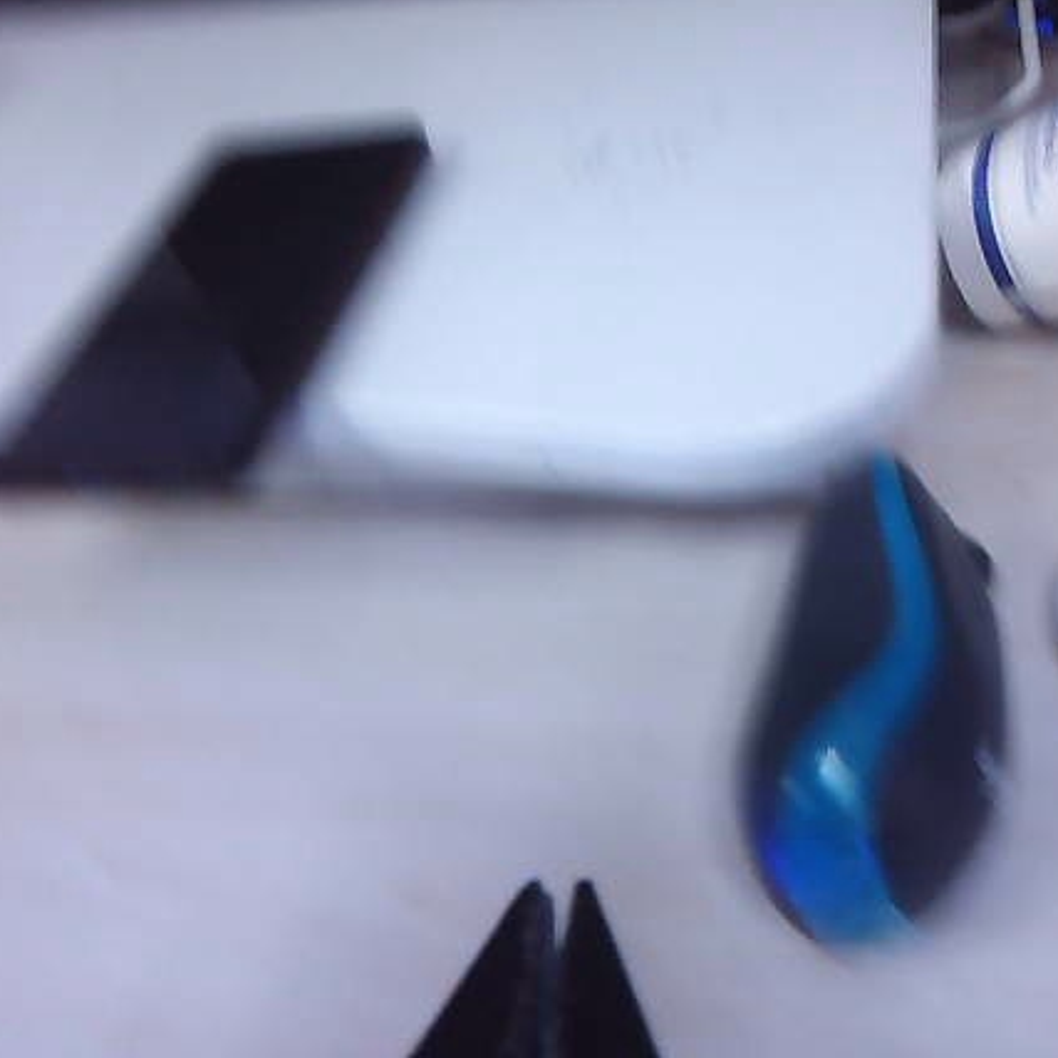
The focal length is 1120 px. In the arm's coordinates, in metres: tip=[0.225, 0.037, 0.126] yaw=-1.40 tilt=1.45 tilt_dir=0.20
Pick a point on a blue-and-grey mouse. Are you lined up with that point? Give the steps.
Blue-and-grey mouse: at (873, 754)
Where the gripper would land if it went straight down: below the image
Offset right in the image: about 0.030 m
Offset up in the image: about 0.066 m
Image right, in the arm's axes = (cos(yaw), sin(yaw)) = (cos(-1.40), sin(-1.40)) = (0.170, -0.985)
Image up, in the arm's axes = (-sin(yaw), cos(yaw)) = (0.985, 0.170)
Move = offset right * image right + offset up * image up = 0.030 * (0.170, -0.985) + 0.066 * (0.985, 0.170) = (0.070, -0.018) m
New position = tip + move = (0.225, 0.037) + (0.070, -0.018) = (0.295, 0.019) m
Length of the move = sqrt(0.070^2 + (-0.018)^2) = 0.072 m
Lined up (within 0.02 m)? 0.072 >= 0.02, so no
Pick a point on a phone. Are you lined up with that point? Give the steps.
Phone: at (169, 400)
Where the gripper would land if it went straight down: below the image
Offset right in the image: about -0.126 m
Offset up in the image: about 0.167 m
Image right, in the arm's axes = (cos(yaw), sin(yaw)) = (cos(-1.40), sin(-1.40)) = (0.170, -0.985)
Image up, in the arm's axes = (-sin(yaw), cos(yaw)) = (0.985, 0.170)
Move = offset right * image right + offset up * image up = -0.126 * (0.170, -0.985) + 0.167 * (0.985, 0.170) = (0.143, 0.152) m
New position = tip + move = (0.225, 0.037) + (0.143, 0.152) = (0.368, 0.189) m
Length of the move = sqrt(0.143^2 + 0.152^2) = 0.209 m
Lined up (within 0.02 m)? 0.209 >= 0.02, so no
